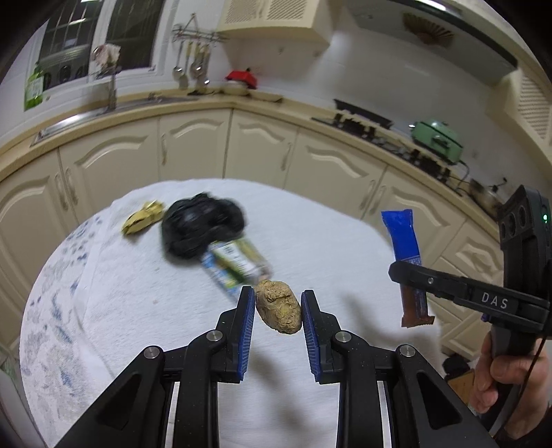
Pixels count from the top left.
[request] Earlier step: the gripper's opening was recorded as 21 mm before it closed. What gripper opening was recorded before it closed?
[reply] The recorded opening was 21 mm.
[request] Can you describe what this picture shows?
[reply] A gripper with dark blue fingers is at a lumpy brown piece above a white table with a few small items on it, while a person's hand holds another gripper at the right in a kitchen with cream cabinets.
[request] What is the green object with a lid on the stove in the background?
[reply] It is a cooking pot.
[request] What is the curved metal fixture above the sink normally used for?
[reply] It is a tap, used for running water for washing and filling things.
[request] Measure the lumpy brown scrap located at (278, 306) for me, longest side. I need it in cm. Return JSON.
[reply] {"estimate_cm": 3.5}
